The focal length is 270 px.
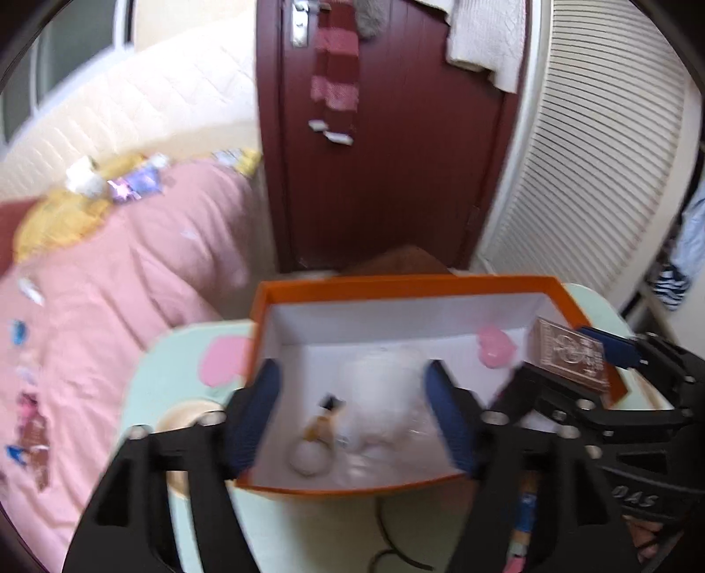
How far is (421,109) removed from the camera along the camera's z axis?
63.2 centimetres

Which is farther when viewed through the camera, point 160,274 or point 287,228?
point 287,228

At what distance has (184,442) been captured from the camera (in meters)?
0.061

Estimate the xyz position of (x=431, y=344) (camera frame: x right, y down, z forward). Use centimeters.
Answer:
(6.8, 4.0, 21.7)

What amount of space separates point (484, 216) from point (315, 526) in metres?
1.033

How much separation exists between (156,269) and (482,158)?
0.937 metres

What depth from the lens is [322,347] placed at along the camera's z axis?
212 millimetres

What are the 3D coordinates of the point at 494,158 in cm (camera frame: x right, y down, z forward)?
(48.3, -45.8, 73.1)

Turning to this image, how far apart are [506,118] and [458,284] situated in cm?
82.3

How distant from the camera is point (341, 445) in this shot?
0.149 meters

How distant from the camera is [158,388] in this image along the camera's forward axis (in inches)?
6.88

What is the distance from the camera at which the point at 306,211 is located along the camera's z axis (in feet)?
2.817

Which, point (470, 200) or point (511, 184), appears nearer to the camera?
point (511, 184)

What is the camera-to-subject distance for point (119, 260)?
33.6 centimetres

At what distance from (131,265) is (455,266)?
109.6 cm

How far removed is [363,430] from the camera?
0.131 metres

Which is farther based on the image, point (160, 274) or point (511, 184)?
point (511, 184)

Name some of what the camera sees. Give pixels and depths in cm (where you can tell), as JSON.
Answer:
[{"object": "orange box", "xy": [409, 282], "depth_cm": 17.8}, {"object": "white crumpled cloth", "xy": [378, 396]}, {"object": "small doll", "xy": [324, 418], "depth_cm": 15.5}, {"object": "pink heart", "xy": [495, 347], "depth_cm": 20.4}]
